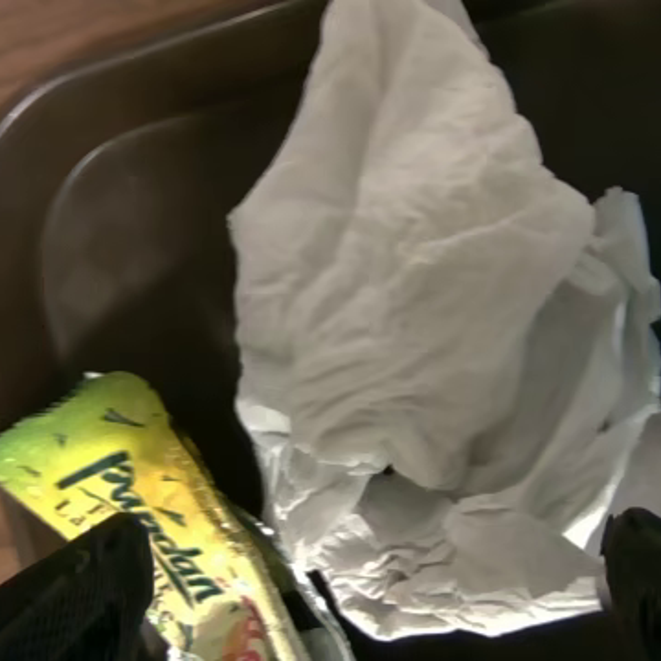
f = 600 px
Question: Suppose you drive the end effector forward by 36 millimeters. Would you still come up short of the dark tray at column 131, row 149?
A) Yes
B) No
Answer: A

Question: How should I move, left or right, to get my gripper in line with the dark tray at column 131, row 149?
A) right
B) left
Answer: B

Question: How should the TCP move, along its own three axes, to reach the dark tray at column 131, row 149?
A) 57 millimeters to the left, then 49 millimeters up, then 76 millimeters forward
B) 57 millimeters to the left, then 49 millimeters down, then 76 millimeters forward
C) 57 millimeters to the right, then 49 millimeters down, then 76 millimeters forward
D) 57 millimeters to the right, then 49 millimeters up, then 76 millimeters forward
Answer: A

